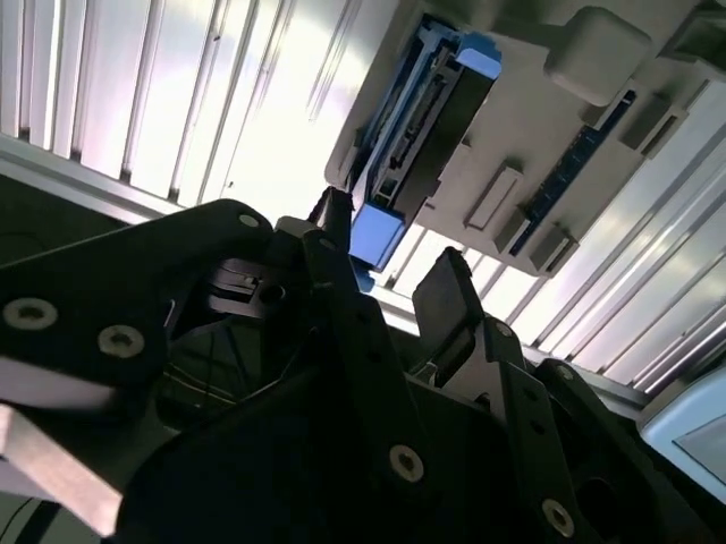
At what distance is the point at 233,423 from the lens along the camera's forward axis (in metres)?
0.069

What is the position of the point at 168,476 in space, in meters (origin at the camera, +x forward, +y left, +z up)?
(0.058, 0.025, -0.027)

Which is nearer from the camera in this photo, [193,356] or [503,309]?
[503,309]

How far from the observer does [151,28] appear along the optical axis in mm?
303

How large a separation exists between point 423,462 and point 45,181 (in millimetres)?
409

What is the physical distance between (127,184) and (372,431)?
14.36 inches

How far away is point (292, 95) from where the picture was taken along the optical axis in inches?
12.72

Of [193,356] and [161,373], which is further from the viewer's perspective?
[193,356]

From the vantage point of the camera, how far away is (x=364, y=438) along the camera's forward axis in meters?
0.066

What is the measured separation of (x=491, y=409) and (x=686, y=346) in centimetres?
44.5

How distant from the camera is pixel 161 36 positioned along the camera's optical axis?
1.001ft

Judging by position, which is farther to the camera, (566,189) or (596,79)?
(566,189)

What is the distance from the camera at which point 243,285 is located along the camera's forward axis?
10.5 cm

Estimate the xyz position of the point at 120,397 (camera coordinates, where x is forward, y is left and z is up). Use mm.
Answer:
(62, 34, -18)

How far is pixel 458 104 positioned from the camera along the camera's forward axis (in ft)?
0.570

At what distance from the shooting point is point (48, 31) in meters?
0.306

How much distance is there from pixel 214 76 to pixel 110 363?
0.304 metres
